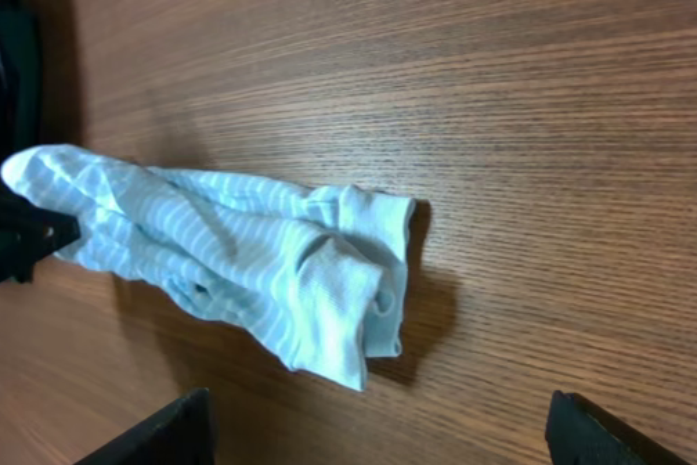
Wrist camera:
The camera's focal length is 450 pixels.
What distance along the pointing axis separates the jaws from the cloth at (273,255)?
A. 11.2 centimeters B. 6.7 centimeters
A. 11.2 centimeters
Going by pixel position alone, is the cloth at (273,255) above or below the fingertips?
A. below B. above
B. above
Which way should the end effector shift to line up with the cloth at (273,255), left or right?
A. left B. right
A. left
